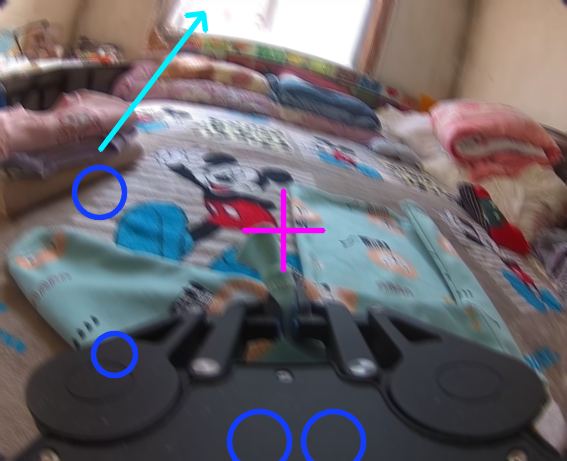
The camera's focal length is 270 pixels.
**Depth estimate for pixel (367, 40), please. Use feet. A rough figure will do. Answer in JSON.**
{"answer_ft": 5}

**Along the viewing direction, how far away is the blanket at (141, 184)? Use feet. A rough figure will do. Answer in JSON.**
{"answer_ft": 1}

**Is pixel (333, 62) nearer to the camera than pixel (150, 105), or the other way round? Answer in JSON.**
{"answer": "pixel (150, 105)"}

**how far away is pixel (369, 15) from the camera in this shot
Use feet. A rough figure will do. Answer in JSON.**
{"answer_ft": 5}

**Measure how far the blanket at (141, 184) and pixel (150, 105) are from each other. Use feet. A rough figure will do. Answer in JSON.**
{"answer_ft": 3}

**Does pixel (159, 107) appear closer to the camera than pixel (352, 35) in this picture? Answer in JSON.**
{"answer": true}

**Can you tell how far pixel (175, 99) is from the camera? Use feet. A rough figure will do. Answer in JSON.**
{"answer_ft": 4}

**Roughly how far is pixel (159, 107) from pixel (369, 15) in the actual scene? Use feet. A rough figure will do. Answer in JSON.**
{"answer_ft": 5}

